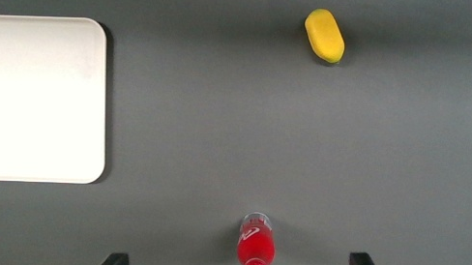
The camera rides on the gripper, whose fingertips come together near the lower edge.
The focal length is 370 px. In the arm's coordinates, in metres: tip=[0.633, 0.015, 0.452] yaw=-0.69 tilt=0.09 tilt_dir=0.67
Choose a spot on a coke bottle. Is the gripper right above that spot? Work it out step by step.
Coke bottle: pixel (256, 250)
Going straight down, the gripper lands at: (249, 152)
Gap right in the picture ≈ 0.008 m
Gap up in the picture ≈ -0.112 m
Picture right, in the arm's axes = (cos(yaw), sin(yaw)) = (cos(-0.69), sin(-0.69)) = (0.771, -0.637)
Picture up, in the arm's axes = (-sin(yaw), cos(yaw)) = (0.637, 0.771)
Move = gap right × picture right + gap up × picture up = 0.008 × (0.771, -0.637) + (-0.112) × (0.637, 0.771) = (-0.065, -0.091) m
New position = tip + move = (0.633, 0.015) + (-0.065, -0.091) = (0.568, -0.076) m
Length of the move = √((-0.065)² + (-0.091)²) = 0.112 m
Lined up (within 0.02 m)? 0.112 ≥ 0.02, so no
